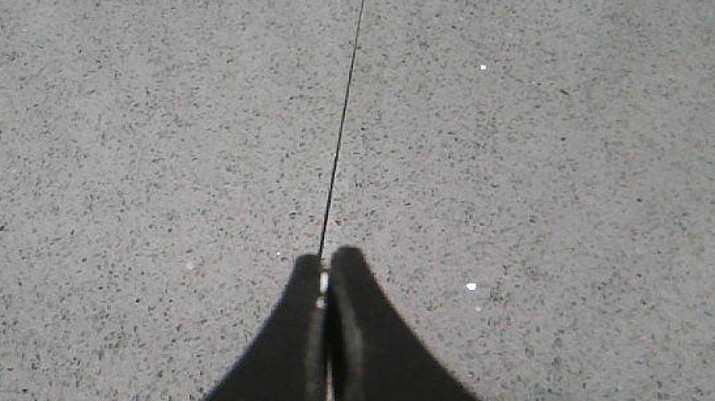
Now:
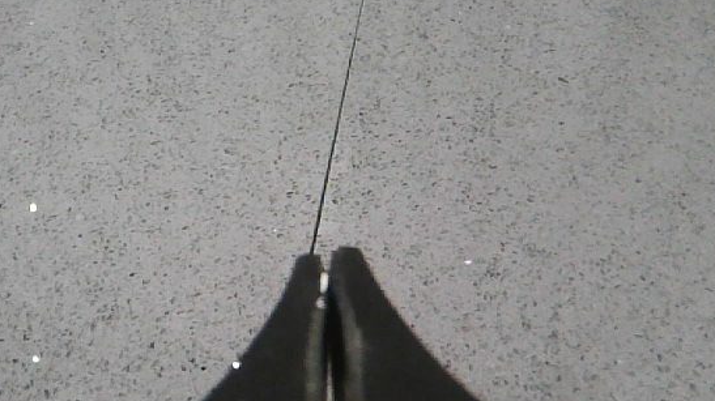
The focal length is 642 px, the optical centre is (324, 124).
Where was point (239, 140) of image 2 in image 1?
[241, 157]
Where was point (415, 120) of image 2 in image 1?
[417, 136]
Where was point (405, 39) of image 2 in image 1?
[406, 48]
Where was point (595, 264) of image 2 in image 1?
[596, 288]
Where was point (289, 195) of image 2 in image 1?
[292, 216]
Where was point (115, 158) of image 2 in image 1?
[117, 177]
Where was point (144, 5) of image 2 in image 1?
[139, 10]
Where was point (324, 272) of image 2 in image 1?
on the gripper
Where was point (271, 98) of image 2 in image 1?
[271, 112]
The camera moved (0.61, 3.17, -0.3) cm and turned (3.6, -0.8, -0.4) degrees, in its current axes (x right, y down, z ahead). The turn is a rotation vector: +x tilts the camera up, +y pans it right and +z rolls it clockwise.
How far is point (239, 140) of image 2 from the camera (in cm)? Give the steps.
In image 1: (241, 157)
Lens distortion: small
Without the rotation = (241, 157) rotated by (-3.6, 0.8, 0.4) degrees = (249, 197)
Parallax in y = 197 − 140 = 57 px
Pixels from centre = 197 − 124 = 73 px
Depth = (focal length × move down − pixels from centre × move ahead) / parallax = (642 × 3.17 − 73 × (-0.3)) / 57 = (2035.14 − (-21.9)) / 57 = 2057.04 / 57 = 36.1 cm
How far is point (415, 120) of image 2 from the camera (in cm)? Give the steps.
In image 1: (417, 136)
Lens distortion: small
Without the rotation = (417, 136) rotated by (-3.6, 0.8, 0.4) degrees = (426, 177)
Parallax in y = 177 − 120 = 57 px
Pixels from centre = 177 − 124 = 53 px
Depth = (focal length × move down − pixels from centre × move ahead) / parallax = (642 × 3.17 − 53 × (-0.3)) / 57 = (2035.14 − (-15.9)) / 57 = 2051.04 / 57 = 36.0 cm
